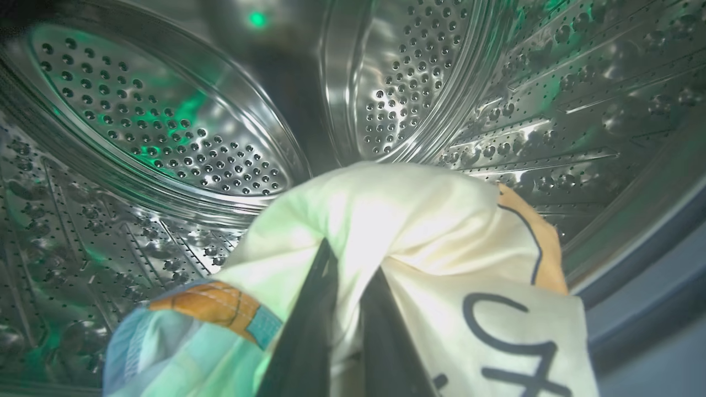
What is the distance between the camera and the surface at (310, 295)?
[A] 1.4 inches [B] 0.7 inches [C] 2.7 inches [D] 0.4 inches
[C]
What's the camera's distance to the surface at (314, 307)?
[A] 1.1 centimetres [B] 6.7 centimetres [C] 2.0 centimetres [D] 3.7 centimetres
[B]
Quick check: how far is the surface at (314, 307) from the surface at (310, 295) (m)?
0.004 metres
